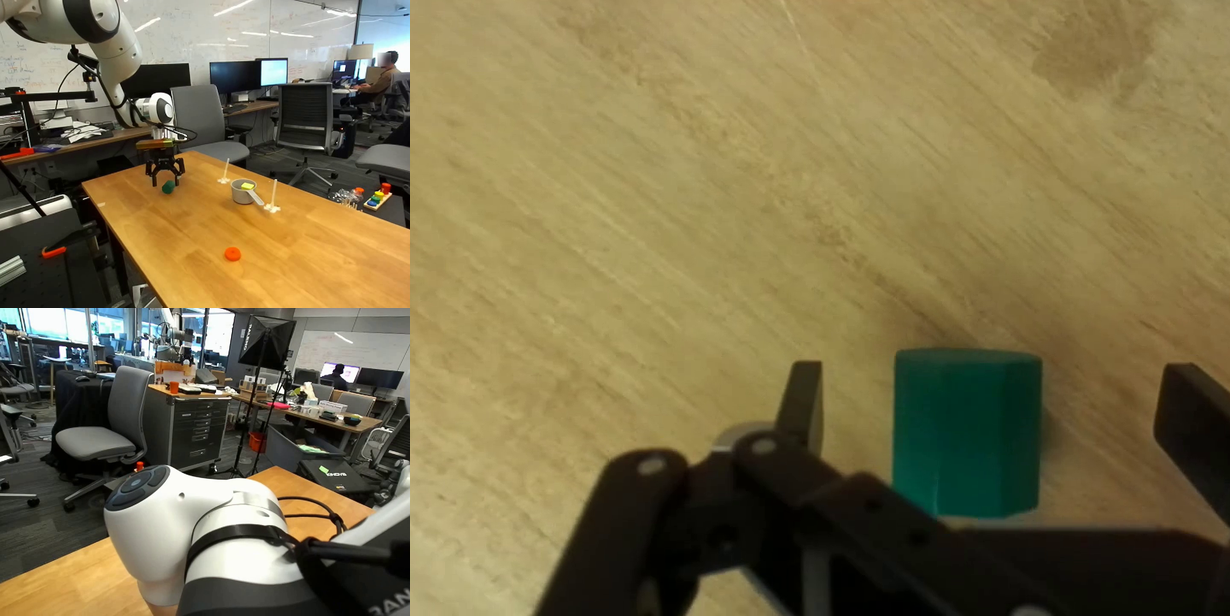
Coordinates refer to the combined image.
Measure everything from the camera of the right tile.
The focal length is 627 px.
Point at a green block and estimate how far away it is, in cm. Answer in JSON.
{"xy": [966, 436], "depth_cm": 14.8}
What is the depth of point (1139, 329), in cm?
18.0
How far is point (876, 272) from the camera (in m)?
0.186
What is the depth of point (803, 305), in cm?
18.8
